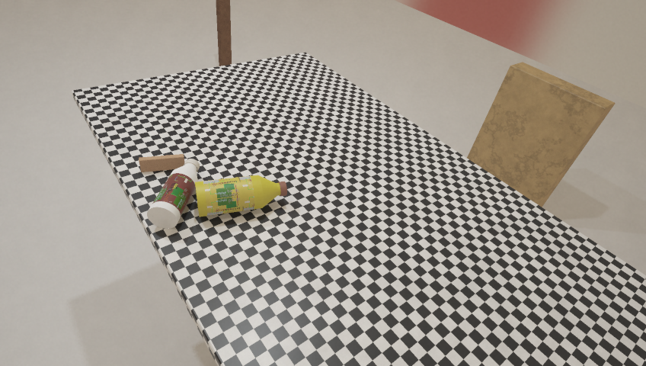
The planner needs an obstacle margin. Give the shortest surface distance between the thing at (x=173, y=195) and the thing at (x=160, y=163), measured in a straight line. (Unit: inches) About 0.7in.
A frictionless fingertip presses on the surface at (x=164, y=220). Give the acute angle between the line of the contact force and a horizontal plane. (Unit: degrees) About 0 deg.
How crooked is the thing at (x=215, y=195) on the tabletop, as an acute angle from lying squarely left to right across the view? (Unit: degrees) About 19 deg.
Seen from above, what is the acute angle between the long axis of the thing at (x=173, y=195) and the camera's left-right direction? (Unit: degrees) About 86 deg.
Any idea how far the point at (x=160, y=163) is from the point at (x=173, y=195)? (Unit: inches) About 5.9in.
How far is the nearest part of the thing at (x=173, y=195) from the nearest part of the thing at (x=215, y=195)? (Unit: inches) About 0.2in.
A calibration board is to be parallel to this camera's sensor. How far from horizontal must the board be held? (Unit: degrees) About 50 deg.
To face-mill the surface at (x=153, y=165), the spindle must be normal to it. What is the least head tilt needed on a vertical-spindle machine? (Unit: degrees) About 90 deg.
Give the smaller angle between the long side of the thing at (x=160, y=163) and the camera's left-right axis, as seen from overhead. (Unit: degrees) About 19 deg.
